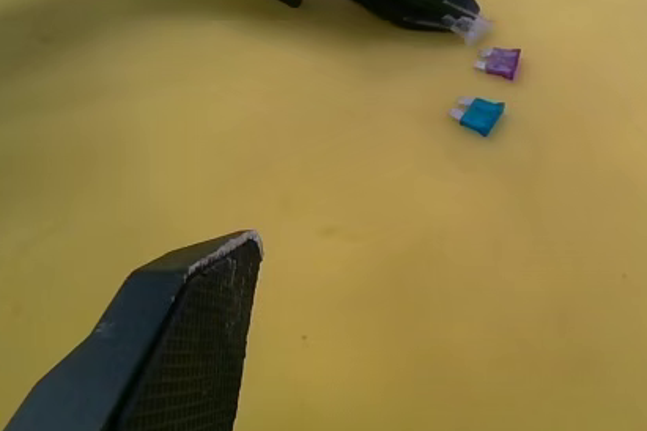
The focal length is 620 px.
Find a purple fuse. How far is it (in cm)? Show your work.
Pixel: (501, 62)
Edge pixels: (478, 61), (518, 65)
Size in pixels = √((518 − 478)² + (65 − 61)²) = 40 px
True size ≈ 1.8 cm
Depth = focal length × true size ÷ size in pixels = 620 × 1.8 ÷ 40 = 27.9 cm
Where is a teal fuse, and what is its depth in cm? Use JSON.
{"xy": [477, 112], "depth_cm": 24.1}
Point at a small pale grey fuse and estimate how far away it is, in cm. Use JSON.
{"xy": [473, 25], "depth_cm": 27.6}
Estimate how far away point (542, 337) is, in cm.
18.1
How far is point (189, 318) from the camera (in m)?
0.073
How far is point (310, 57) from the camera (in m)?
0.260
